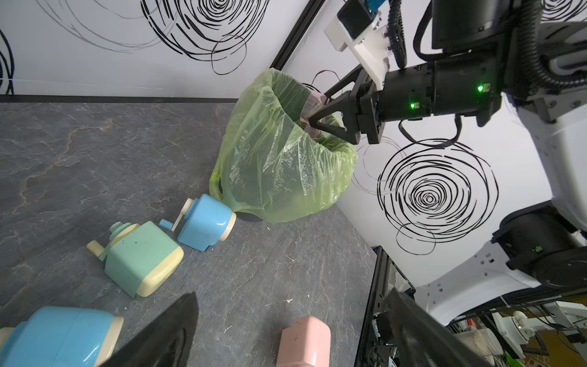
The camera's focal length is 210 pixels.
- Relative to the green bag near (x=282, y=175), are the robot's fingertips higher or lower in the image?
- lower
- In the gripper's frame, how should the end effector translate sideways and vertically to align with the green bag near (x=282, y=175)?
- left: 0.5 inches, down: 1.3 inches
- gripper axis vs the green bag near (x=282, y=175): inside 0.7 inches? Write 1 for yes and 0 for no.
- 0
